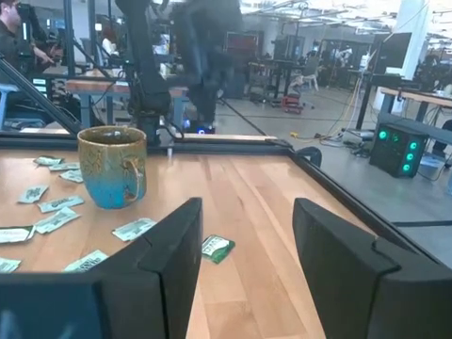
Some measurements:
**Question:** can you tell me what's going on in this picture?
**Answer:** a gripper is facing a wooden tabletop with a mug and small packets on it, in a big open workspace with desks and equipment behind.

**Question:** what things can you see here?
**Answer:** a brown and blue mug, a bunch of small packets, a wooden table, dark gripper fingers, and a black box with green lights in the background.

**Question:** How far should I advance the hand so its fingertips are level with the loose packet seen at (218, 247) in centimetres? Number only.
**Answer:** 24.9

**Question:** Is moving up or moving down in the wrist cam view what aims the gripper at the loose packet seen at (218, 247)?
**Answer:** down

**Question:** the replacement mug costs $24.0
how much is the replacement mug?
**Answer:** $24.0

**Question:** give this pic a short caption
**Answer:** mug and scattered packets on a wooden table

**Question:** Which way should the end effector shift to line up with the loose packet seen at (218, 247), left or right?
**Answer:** left

